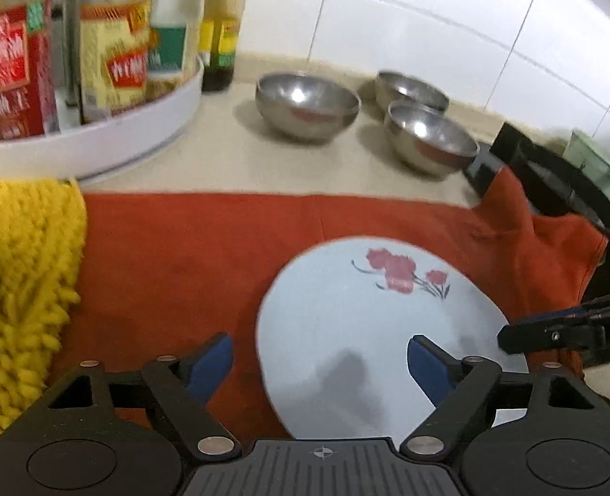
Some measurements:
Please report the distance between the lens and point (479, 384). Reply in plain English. In camera coordinates, point (479, 384) has a depth of 3.2 inches.
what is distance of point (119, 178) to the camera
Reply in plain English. The camera sees point (119, 178) at a depth of 11.0 inches.
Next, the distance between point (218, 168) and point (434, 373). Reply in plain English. The Euclidean distance from point (218, 168) to point (434, 373) measures 10.4 inches.
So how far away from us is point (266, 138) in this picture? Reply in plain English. Point (266, 138) appears at a camera distance of 14.6 inches.
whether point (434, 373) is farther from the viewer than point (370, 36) nope
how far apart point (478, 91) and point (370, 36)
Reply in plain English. From point (478, 91) to point (370, 36) it is 8.6 inches.
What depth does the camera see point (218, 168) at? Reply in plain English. From the lens, point (218, 168) is about 12.4 inches away.
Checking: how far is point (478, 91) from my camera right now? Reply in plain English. The camera sees point (478, 91) at a depth of 20.7 inches.
